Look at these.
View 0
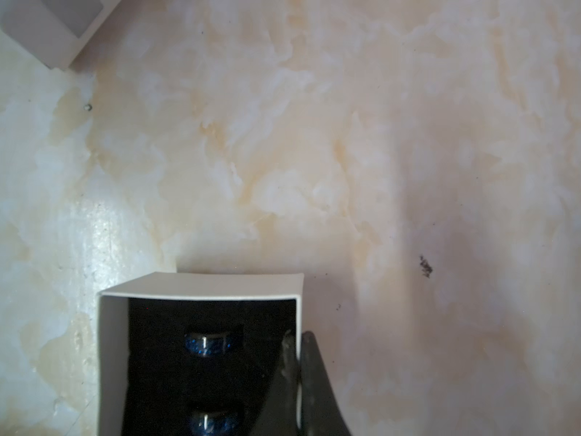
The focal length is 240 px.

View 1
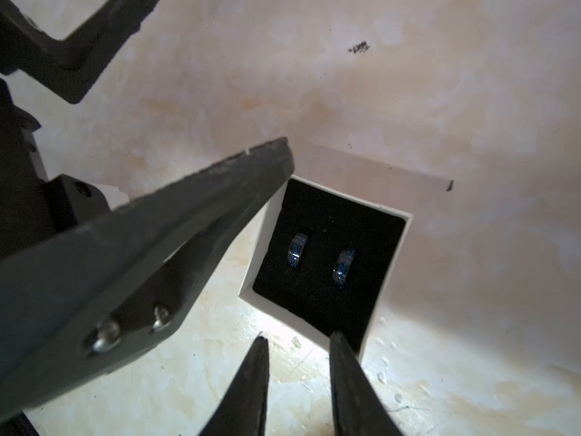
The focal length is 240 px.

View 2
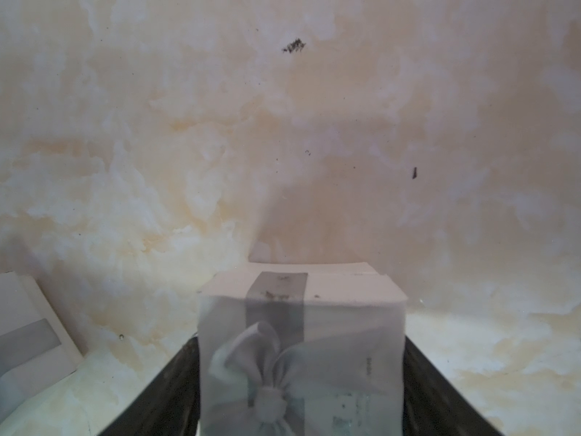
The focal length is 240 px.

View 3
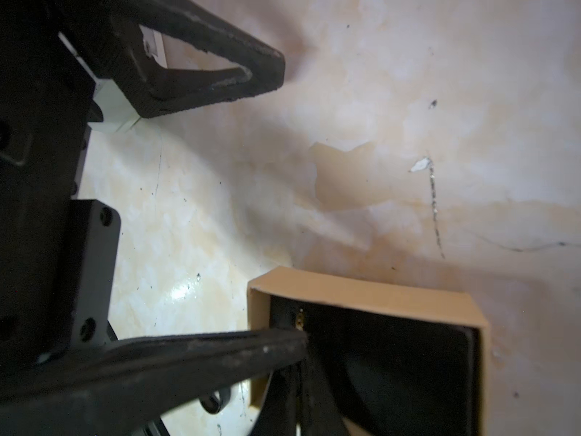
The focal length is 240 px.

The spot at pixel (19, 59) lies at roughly 70 millimeters from the camera.
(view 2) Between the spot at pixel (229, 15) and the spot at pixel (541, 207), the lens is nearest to the spot at pixel (541, 207).
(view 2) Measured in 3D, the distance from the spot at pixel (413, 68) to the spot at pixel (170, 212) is 165 millimeters.
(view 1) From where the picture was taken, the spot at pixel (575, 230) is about 110 millimeters away.
